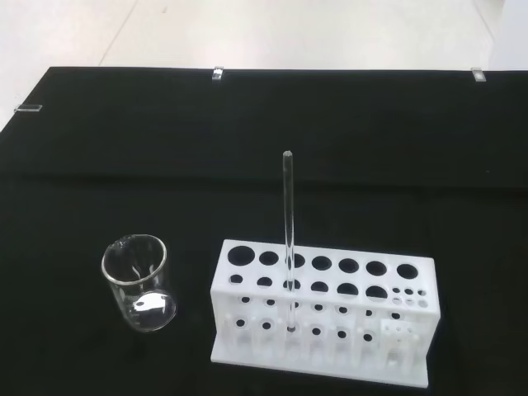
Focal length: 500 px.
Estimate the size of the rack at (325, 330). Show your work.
True size ≈ 22.7 cm
Opposite edges: (210, 294), (437, 323)
Apparent size = √((437 − 210)² + (323 − 294)²) = 229 px
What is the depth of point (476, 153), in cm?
80.1
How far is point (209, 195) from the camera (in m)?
0.743
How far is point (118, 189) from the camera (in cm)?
75.6
